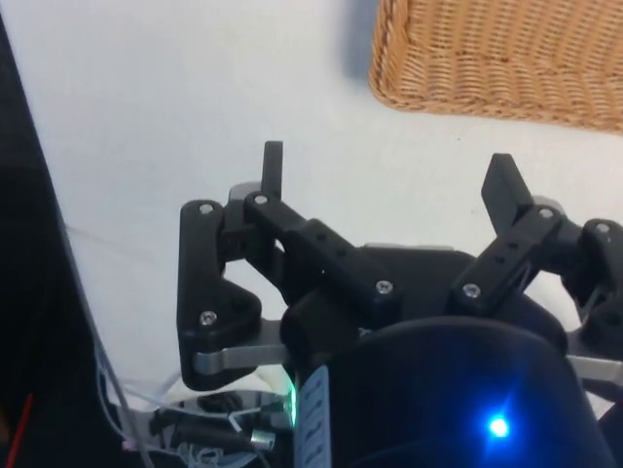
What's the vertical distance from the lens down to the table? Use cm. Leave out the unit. 50.0
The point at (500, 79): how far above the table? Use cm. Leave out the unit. 2.7
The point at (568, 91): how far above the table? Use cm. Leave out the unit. 3.0
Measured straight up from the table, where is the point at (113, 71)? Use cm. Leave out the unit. 0.0
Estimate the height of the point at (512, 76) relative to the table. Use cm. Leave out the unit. 2.3
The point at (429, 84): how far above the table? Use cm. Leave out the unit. 3.8
